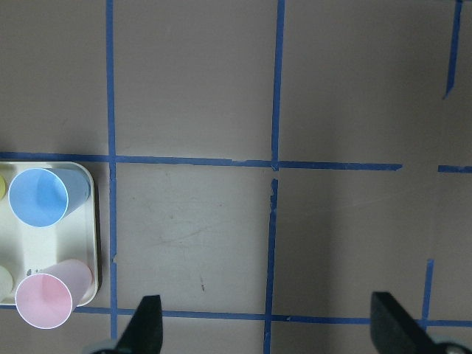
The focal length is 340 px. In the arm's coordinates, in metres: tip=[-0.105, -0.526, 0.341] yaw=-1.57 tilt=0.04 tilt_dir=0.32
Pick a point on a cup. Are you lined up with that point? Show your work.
Cup: pixel (48, 295)
Where the gripper would land: (251, 198)
Offset right in the picture: about -0.286 m
Offset up in the picture: about -0.125 m
Picture right, in the arm's axes = (cos(yaw), sin(yaw)) = (cos(-1.57), sin(-1.57)) = (0.001, -1.000)
Picture up, in the arm's axes = (-sin(yaw), cos(yaw)) = (1.000, 0.001)
Move = offset right * picture right + offset up * picture up = -0.286 * (0.001, -1.000) + (-0.125) * (1.000, 0.001) = (-0.125, 0.286) m
Target = tip + move = (-0.105, -0.526) + (-0.125, 0.286) = (-0.230, -0.240) m
Distance to move = sqrt((-0.125)^2 + 0.286^2) = 0.312 m
Lined up (within 0.02 m)? 0.312 >= 0.02, so no
